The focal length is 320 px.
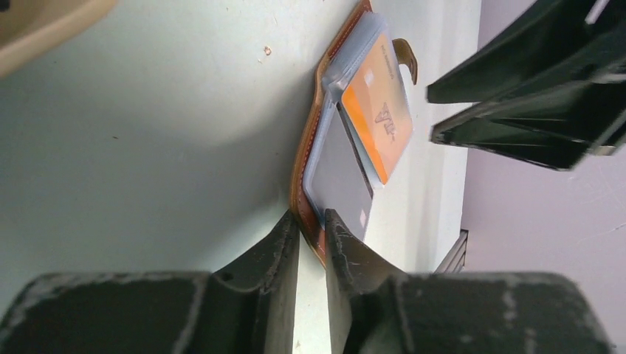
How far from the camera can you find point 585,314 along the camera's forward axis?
3.2cm

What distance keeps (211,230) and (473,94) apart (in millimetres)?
189

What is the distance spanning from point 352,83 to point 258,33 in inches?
2.21

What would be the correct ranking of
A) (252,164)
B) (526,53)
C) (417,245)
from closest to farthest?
(252,164) → (526,53) → (417,245)

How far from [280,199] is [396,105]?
107 mm

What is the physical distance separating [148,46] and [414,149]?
0.273 meters

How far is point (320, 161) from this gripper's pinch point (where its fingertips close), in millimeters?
27

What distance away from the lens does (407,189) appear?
1.040 ft

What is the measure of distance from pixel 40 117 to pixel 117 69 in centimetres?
2.4

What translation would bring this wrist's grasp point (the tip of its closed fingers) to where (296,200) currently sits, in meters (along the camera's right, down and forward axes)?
(-0.007, -0.008, -0.009)

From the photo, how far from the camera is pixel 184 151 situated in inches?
4.45

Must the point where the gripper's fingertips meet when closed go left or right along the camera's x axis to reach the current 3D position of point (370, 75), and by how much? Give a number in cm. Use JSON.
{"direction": "right", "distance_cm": 3.4}

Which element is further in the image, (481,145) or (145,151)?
(481,145)

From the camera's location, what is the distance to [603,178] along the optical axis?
52.7 centimetres

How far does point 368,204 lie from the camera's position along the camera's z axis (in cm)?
20.9

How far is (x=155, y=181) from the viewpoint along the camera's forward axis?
0.346 ft

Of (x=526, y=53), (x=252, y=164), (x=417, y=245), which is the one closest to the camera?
(x=252, y=164)

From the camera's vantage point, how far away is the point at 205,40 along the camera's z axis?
0.115 m

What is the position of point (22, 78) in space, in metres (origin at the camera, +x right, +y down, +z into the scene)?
(-0.070, -0.024, 0.076)

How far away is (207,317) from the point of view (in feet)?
0.106

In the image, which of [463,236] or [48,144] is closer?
[48,144]

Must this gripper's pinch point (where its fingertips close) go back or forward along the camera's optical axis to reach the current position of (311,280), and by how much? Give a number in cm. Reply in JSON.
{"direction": "forward", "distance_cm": 4.3}

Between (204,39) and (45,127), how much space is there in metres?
0.058

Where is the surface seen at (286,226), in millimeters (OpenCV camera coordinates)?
(-10, 18, 117)

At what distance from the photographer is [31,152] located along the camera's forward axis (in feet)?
0.258

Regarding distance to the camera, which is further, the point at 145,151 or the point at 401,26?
the point at 401,26

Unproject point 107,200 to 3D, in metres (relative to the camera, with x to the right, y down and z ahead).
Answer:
(-0.062, 0.007, 0.094)
